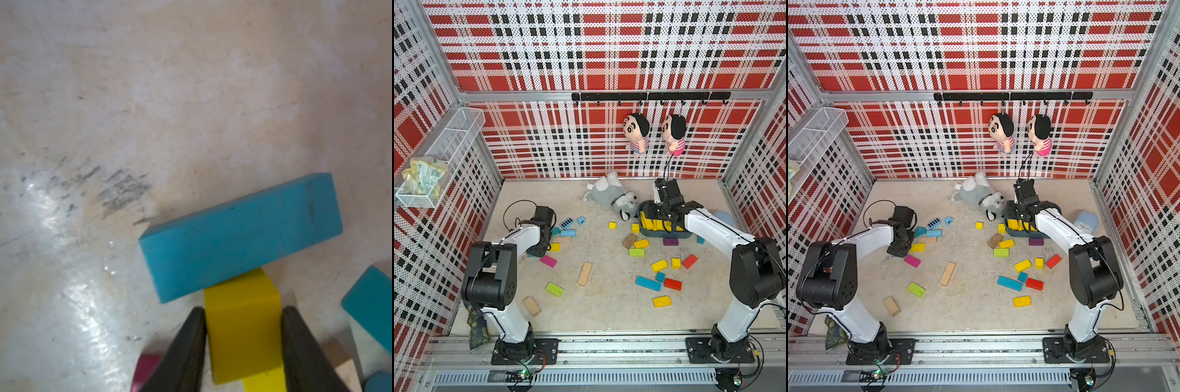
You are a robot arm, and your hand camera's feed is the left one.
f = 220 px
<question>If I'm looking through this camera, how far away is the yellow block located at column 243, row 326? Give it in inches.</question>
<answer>Approximately 3 inches</answer>
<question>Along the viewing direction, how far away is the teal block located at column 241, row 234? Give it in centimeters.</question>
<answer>Approximately 9 centimeters</answer>
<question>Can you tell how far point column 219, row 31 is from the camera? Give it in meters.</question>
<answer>Approximately 0.10 meters</answer>
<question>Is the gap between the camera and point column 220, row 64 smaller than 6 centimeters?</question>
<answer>Nope</answer>
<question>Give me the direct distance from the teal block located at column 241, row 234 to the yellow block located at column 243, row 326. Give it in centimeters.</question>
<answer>Approximately 3 centimeters</answer>
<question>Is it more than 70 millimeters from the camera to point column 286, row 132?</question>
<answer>Yep</answer>
